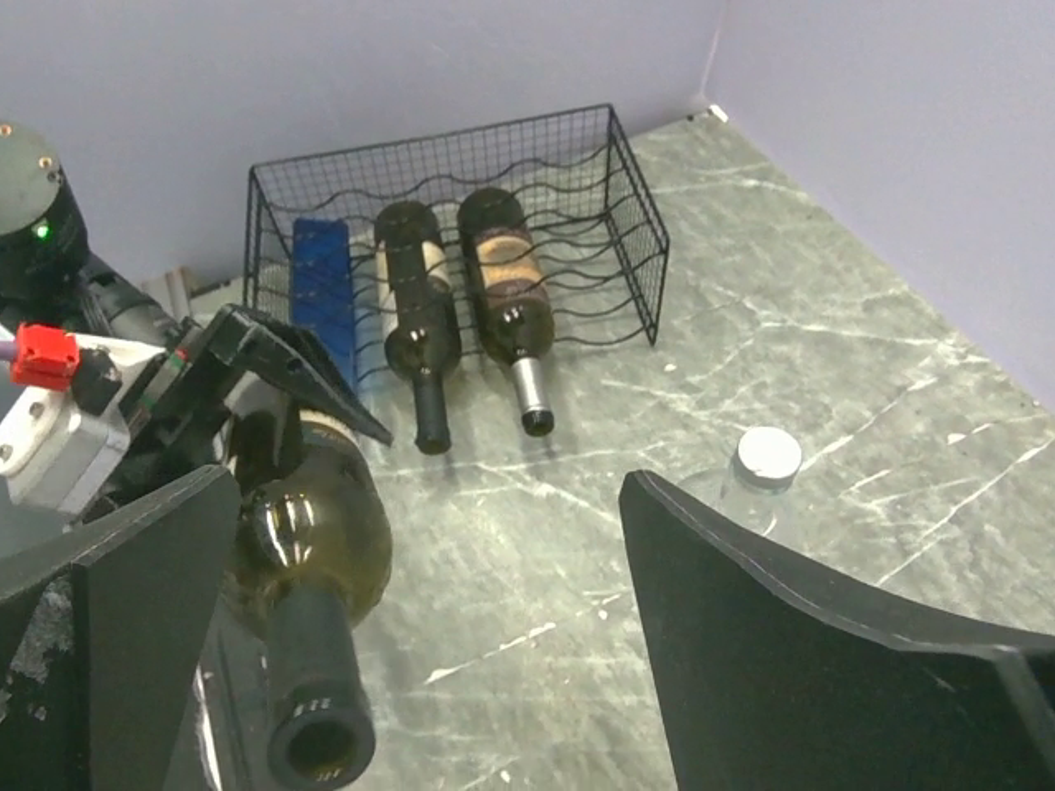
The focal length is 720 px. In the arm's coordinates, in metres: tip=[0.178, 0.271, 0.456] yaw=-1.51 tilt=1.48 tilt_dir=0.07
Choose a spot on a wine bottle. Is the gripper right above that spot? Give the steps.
Wine bottle: at (309, 561)
Going straight down, the gripper lands at: (512, 771)
Error right in the image ~ -0.057 m
Error up in the image ~ 0.028 m
Image right, in the arm's axes = (cos(yaw), sin(yaw)) = (cos(-1.51), sin(-1.51)) = (0.061, -0.998)
Image up, in the arm's axes = (-sin(yaw), cos(yaw)) = (0.998, 0.061)
Move = error right * image right + error up * image up = -0.057 * (0.061, -0.998) + 0.028 * (0.998, 0.061) = (0.024, 0.059) m
Goal = tip + move = (0.178, 0.271) + (0.024, 0.059) = (0.202, 0.330) m
Length of the move = sqrt(0.024**2 + 0.059**2) = 0.064 m
Lined up (within 0.02 m)? 0.064 >= 0.02, so no
